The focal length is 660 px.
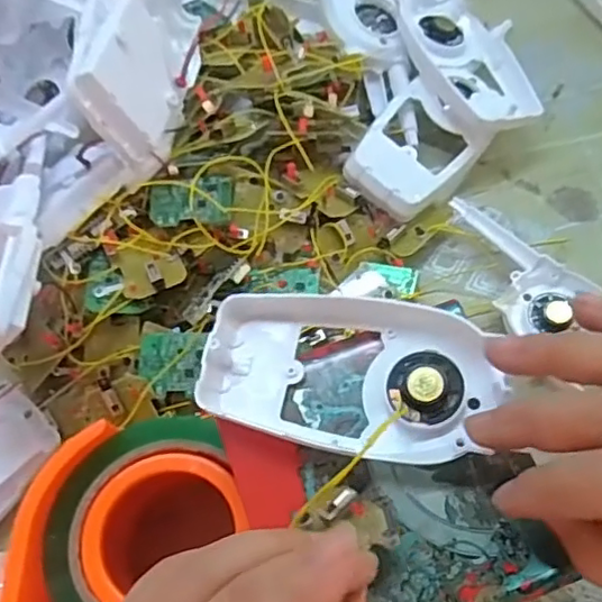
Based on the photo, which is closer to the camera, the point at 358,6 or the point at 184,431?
the point at 184,431

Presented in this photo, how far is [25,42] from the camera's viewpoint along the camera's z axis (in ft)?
1.425

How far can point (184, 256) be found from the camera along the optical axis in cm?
36.4

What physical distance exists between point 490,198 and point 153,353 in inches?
8.35

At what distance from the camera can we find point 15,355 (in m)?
0.372

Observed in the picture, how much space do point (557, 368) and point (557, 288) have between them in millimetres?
173

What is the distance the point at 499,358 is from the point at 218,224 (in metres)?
0.199

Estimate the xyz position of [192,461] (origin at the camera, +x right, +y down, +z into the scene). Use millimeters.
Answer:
(-46, 71, 283)

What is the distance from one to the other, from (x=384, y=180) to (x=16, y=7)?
8.79 inches

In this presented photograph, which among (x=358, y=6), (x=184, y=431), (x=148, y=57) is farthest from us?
(x=358, y=6)

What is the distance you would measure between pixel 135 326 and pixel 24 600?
0.495ft

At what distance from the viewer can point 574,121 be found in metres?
0.409

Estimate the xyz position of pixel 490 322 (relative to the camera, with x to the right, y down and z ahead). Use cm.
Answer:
(10.7, 1.4, 35.9)

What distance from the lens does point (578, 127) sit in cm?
40.7

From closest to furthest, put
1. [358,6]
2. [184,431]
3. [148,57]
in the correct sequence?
[184,431] < [148,57] < [358,6]

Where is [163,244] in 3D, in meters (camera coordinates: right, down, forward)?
(-0.071, -0.027, 0.368)

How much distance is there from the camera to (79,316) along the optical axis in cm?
37.0

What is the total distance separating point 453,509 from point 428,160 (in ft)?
0.817

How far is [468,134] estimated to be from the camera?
1.274ft

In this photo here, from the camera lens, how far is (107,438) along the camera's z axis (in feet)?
0.939

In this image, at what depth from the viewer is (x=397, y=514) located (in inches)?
8.98

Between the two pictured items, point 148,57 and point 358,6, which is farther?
point 358,6
